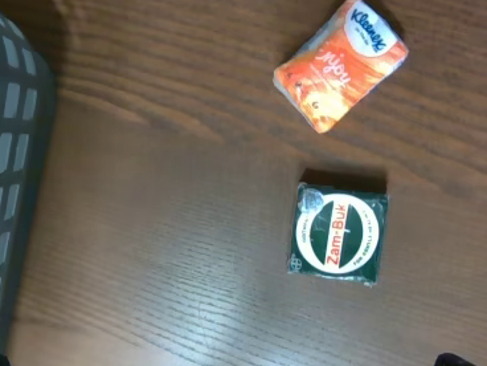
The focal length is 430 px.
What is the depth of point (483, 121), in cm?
29.2
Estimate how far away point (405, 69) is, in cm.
29.6
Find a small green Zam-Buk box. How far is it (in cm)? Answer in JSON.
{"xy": [340, 215], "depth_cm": 29.4}
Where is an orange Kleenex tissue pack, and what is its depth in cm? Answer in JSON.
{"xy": [352, 55], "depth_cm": 27.1}
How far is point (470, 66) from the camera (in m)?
0.29
